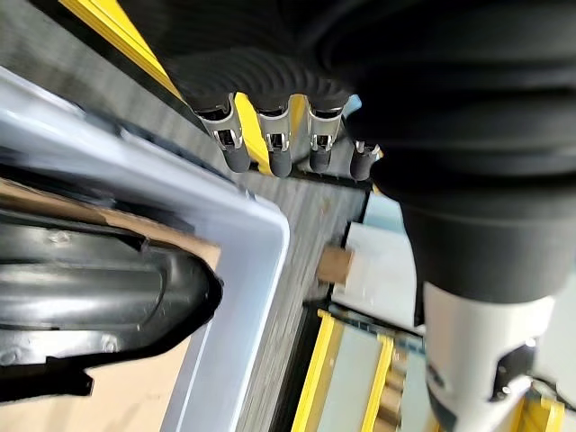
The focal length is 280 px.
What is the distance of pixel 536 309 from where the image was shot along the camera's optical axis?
6.0 centimetres

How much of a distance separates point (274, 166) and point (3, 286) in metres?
0.199

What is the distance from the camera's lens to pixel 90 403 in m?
0.238

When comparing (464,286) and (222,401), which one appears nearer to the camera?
(464,286)

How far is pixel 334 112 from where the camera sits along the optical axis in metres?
0.135

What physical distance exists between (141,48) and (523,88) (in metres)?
0.422

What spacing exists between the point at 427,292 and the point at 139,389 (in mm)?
312

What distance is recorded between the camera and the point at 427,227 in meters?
0.063

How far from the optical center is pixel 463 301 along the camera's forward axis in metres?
0.065

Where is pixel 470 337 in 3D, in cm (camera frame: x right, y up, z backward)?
(4.2, -2.5, -6.8)

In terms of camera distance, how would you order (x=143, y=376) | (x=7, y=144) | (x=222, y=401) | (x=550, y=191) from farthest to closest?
(x=222, y=401), (x=143, y=376), (x=7, y=144), (x=550, y=191)

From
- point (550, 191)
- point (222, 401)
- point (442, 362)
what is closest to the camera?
point (550, 191)

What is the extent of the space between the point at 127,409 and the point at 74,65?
538 millimetres

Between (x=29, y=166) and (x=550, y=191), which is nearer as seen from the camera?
(x=550, y=191)

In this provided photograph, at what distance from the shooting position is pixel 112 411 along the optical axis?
25.8 centimetres

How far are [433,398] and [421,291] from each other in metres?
0.036

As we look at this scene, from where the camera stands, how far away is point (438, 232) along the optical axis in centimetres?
6.1

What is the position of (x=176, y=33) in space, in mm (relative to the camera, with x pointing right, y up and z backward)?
(-28, 47, -68)

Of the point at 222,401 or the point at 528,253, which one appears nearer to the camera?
the point at 528,253

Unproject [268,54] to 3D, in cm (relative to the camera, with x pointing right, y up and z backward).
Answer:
(-0.6, 4.5, -7.1)

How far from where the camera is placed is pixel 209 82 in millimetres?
87

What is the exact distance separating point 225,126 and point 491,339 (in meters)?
0.131

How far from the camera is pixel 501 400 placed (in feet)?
0.236
